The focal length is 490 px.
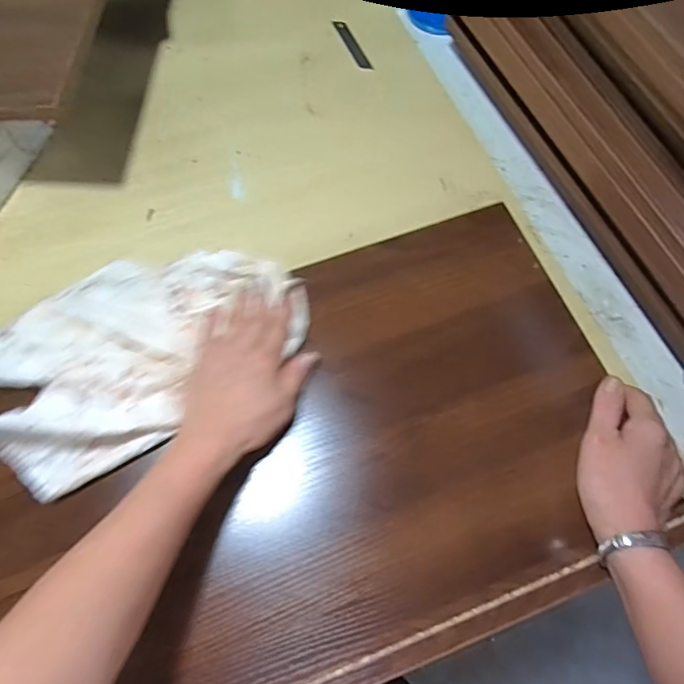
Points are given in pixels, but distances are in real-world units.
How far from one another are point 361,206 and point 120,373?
12.74 inches

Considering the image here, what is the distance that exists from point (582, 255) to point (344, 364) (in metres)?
0.320

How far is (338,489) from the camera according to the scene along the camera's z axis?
1.344ft

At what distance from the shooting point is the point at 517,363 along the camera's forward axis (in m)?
0.443

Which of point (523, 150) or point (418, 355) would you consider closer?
point (418, 355)

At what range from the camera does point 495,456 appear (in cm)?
41.4

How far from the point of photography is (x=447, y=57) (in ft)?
2.169

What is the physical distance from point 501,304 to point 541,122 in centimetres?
21.0

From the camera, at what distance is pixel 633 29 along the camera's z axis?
353 mm

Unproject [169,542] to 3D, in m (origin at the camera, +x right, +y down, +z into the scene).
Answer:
(-0.118, 0.137, 0.331)

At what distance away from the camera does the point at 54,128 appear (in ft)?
1.961

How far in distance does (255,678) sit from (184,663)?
5.4cm

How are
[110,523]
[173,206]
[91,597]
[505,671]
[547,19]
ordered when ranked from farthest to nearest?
[505,671], [173,206], [547,19], [110,523], [91,597]

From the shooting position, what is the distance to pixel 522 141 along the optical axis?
617mm

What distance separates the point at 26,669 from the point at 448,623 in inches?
10.94

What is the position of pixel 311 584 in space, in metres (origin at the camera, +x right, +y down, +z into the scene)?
(-0.024, 0.190, 0.380)

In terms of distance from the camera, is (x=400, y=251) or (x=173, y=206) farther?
(x=173, y=206)

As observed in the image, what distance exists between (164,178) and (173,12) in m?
0.287

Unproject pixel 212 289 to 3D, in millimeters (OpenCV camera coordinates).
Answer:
(-128, -52, 478)

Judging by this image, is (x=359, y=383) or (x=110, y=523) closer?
(x=110, y=523)

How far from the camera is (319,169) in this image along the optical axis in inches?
23.54

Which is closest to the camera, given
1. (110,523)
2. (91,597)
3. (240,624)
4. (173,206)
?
(91,597)

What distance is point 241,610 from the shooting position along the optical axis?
0.375 metres
